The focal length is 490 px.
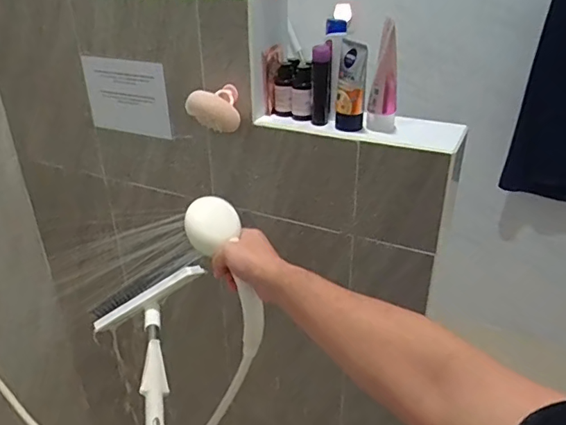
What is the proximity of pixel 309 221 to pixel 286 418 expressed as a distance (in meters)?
0.527

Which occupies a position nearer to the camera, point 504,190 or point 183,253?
point 183,253

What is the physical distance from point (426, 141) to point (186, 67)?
0.440m

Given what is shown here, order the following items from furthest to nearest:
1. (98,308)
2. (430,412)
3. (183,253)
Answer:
(98,308) → (183,253) → (430,412)

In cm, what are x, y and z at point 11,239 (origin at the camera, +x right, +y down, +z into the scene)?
(-68.3, 6.9, 123.1)

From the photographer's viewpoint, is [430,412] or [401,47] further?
[401,47]

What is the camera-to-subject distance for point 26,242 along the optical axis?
1267 millimetres

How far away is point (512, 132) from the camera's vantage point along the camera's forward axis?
1485mm

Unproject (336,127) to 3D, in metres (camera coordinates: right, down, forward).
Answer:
(0.090, -0.142, 0.817)

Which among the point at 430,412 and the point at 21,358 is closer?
the point at 430,412

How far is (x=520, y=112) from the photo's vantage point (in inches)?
52.59

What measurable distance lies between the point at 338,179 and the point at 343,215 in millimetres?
68

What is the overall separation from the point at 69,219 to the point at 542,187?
1332 millimetres

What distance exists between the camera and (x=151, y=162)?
3.311 feet

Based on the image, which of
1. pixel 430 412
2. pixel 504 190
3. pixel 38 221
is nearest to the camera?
pixel 430 412

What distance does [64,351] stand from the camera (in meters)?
1.460

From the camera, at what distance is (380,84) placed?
0.770 m

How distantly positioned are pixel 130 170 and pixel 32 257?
1.523 feet

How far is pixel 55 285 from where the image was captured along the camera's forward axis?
135.2 cm

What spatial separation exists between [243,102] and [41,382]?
1069 mm

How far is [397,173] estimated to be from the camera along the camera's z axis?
0.765 meters

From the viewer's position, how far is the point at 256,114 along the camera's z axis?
865 mm

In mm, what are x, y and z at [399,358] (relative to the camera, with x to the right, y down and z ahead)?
(109, 136, 456)
